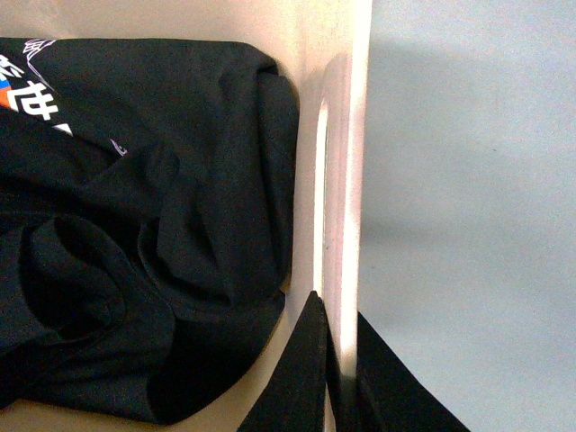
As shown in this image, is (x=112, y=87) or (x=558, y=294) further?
(x=558, y=294)

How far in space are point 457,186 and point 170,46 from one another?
0.277 metres

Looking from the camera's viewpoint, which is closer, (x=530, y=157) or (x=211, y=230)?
(x=211, y=230)

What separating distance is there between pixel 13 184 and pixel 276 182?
195mm

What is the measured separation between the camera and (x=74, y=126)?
0.254 m

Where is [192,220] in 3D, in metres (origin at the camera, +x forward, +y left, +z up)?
(0.226, 0.061, 0.000)

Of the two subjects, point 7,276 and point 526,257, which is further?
point 526,257

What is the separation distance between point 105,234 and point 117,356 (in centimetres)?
8.6

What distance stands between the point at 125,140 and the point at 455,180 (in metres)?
0.291

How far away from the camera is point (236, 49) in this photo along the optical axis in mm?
209

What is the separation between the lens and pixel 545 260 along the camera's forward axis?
1.140 feet

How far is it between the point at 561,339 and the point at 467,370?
0.325ft

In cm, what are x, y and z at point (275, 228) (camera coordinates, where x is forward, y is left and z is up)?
(20.5, 0.7, -0.4)

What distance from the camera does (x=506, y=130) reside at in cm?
34.8

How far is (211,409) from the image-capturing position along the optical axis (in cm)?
23.3

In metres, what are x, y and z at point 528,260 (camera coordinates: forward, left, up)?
(0.346, -0.235, -0.039)

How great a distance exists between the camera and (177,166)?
0.794 feet

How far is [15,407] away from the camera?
0.240 m

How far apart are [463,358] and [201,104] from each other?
0.323m

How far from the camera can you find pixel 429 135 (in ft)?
1.126

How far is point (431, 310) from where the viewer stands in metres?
0.339
